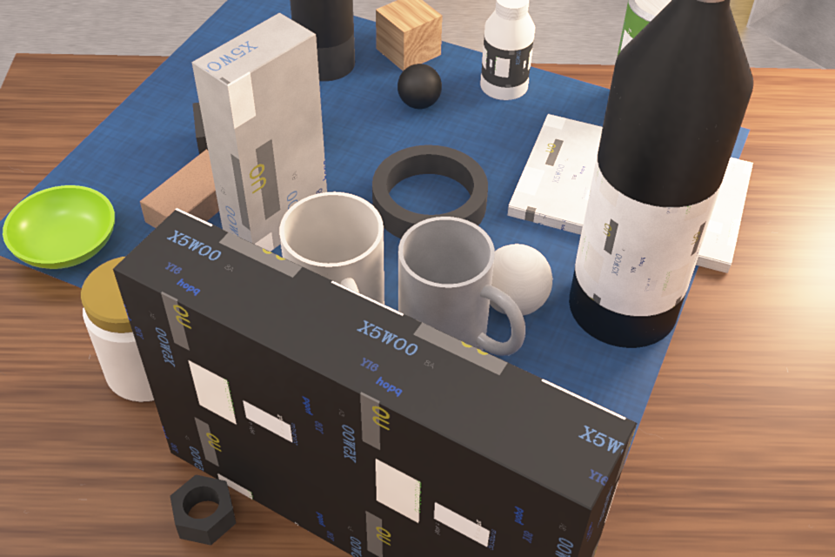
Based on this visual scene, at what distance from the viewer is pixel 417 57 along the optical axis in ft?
3.363

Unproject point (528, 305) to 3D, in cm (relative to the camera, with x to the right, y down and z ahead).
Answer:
(8.6, 2.0, 78.7)

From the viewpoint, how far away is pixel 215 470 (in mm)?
708

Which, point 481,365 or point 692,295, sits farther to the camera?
point 692,295

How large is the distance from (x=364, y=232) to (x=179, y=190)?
0.190 metres

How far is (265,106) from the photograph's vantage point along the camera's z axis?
75.6cm

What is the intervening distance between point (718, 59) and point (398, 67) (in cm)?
46.8

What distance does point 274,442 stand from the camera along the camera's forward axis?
62.5cm

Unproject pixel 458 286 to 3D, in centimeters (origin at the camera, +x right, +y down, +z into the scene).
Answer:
(2.9, 0.6, 70.8)

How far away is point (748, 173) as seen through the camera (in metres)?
0.917

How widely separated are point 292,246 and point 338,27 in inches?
11.52

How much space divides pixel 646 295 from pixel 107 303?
385 millimetres

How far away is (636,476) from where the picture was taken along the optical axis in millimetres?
725

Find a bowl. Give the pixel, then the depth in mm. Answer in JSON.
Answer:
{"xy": [59, 226], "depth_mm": 871}

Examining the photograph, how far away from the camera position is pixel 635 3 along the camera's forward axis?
89.8 centimetres

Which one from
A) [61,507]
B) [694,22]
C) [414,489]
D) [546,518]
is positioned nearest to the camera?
[546,518]

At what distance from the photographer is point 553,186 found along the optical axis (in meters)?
0.902

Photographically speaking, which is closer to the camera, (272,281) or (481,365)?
(481,365)
